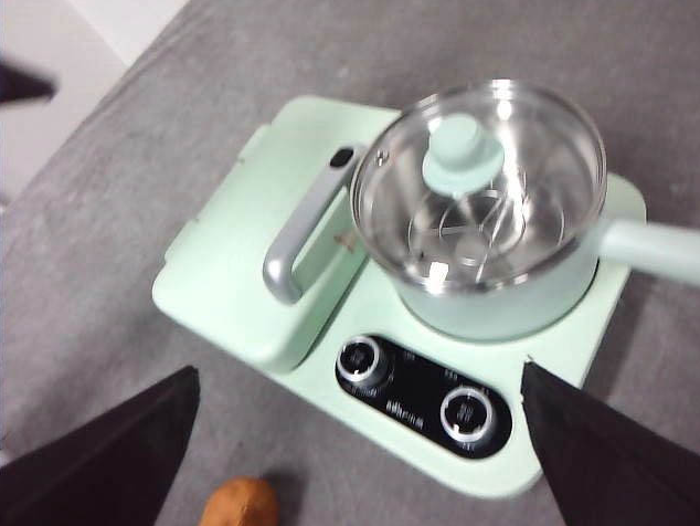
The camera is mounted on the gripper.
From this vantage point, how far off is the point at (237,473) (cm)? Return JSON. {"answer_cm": 43.1}
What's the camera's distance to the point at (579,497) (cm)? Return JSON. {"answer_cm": 9.6}
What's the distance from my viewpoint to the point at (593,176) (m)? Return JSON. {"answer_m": 0.284}
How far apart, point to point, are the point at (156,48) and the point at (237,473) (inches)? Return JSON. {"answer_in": 29.1}
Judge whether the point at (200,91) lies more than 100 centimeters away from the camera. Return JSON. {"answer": false}
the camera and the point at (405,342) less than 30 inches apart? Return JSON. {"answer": true}
